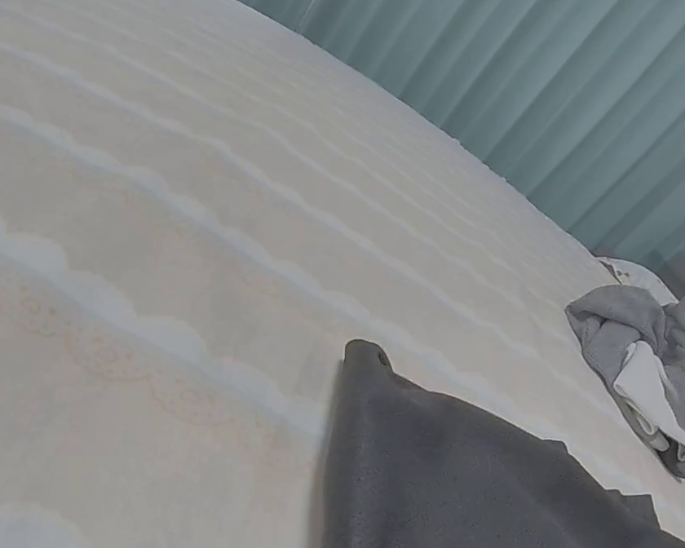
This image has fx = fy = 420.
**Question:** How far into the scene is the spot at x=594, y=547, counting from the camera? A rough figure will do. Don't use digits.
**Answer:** fourteen centimetres

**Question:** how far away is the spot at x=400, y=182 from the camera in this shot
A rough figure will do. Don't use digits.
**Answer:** forty-four centimetres

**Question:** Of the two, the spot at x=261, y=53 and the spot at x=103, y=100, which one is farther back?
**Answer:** the spot at x=261, y=53

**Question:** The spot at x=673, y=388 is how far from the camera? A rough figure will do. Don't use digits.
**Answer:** thirty-three centimetres

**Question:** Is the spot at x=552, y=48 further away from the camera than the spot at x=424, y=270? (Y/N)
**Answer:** Y

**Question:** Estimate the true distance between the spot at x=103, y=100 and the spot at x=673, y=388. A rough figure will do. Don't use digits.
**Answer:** fifty-one centimetres

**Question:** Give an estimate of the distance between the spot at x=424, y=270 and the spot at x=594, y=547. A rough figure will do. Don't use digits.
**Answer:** twenty centimetres

